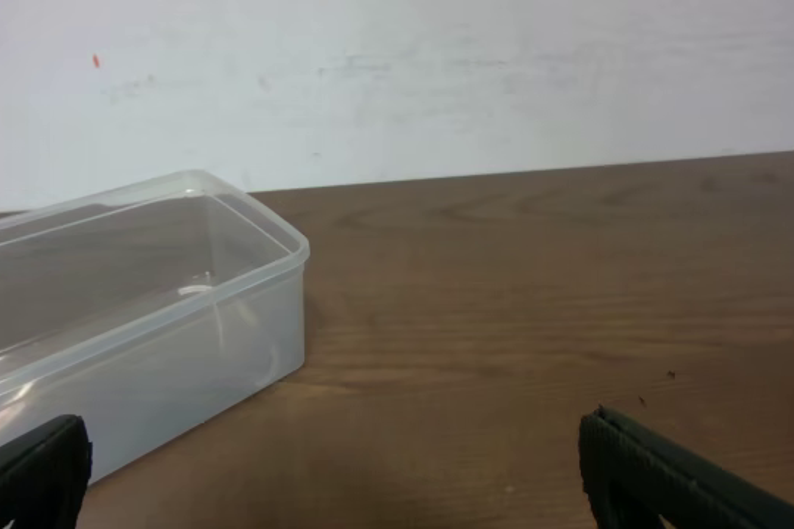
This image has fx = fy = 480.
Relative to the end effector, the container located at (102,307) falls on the left.
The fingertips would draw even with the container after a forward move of 26.7 cm.
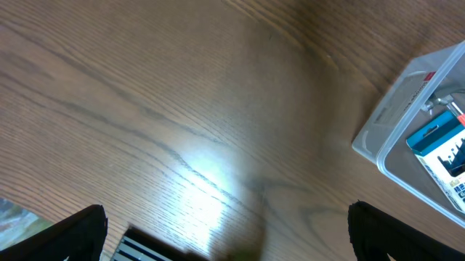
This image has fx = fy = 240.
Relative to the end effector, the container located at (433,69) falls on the right.
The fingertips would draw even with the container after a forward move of 20.7 cm.
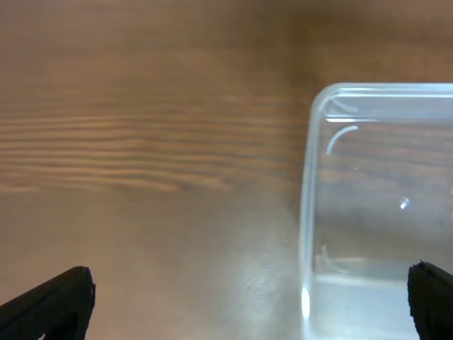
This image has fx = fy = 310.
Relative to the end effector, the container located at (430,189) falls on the right.
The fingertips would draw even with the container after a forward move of 19.1 cm.
